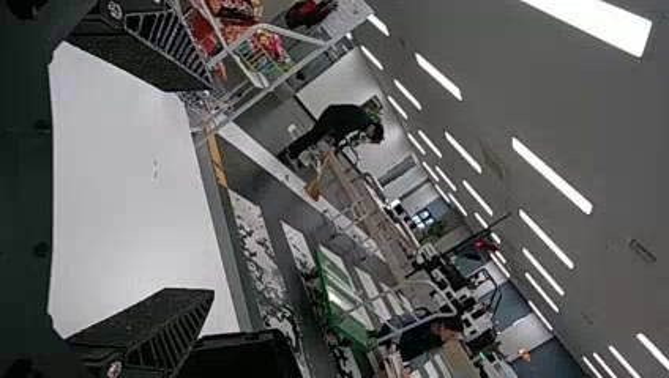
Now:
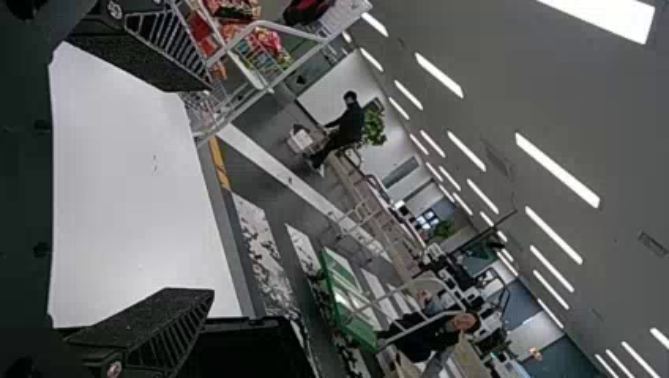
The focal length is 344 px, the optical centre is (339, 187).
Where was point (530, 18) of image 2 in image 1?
[531, 24]
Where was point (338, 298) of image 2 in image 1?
[331, 297]
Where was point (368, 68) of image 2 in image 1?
[368, 66]
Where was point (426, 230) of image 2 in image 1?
[421, 229]
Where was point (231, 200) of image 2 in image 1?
[227, 197]
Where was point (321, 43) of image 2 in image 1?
[322, 46]
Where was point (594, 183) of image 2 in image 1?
[587, 190]
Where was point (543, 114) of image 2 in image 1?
[540, 119]
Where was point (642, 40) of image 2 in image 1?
[639, 53]
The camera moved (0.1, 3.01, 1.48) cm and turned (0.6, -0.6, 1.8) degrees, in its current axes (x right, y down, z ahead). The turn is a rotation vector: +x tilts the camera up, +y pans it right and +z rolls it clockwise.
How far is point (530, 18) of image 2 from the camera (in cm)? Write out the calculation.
Match in image 1: (531, 24)
Lens distortion: small
Without the rotation = (531, 24) rotated by (-0.6, 0.6, -1.8) degrees = (530, 21)
Shift in y = 21 - 18 = 3 px, too small to triangulate
Depth by eye ~ 276.7 cm
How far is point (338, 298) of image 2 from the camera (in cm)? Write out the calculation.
Match in image 1: (331, 297)
Lens distortion: small
Without the rotation = (331, 297) rotated by (-0.6, 0.6, -1.8) degrees = (338, 301)
Shift in y = 301 - 298 = 3 px, too small to triangulate
Depth by eye ~ 264.1 cm
